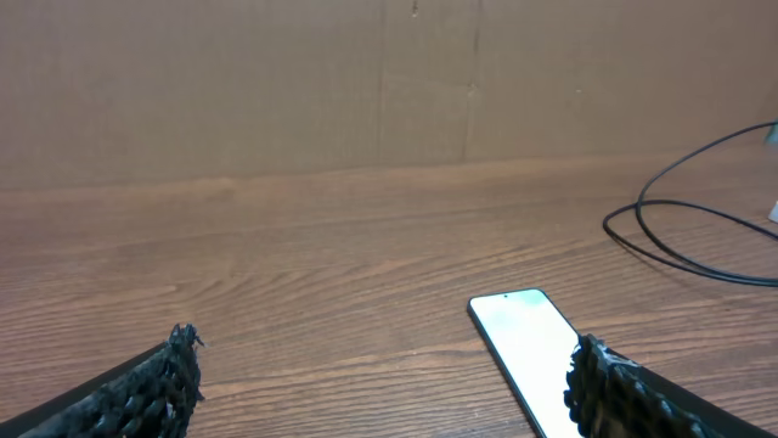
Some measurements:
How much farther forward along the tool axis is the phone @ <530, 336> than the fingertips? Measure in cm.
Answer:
17.4 cm or so.
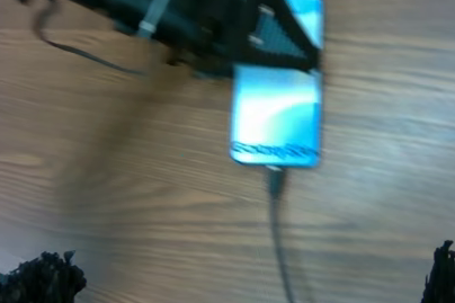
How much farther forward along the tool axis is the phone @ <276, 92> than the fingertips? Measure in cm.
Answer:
22.8 cm or so.
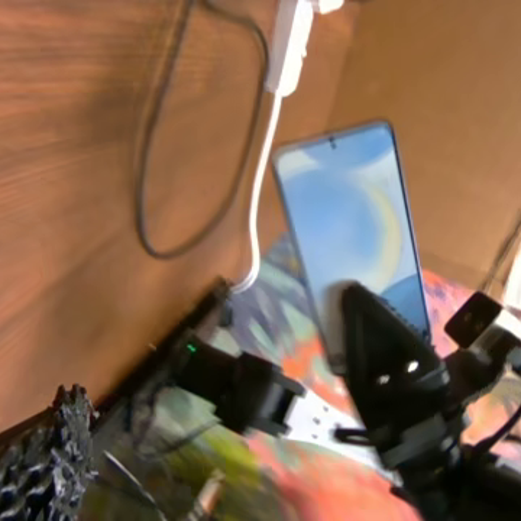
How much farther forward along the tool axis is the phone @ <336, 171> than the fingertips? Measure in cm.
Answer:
21.3 cm or so.
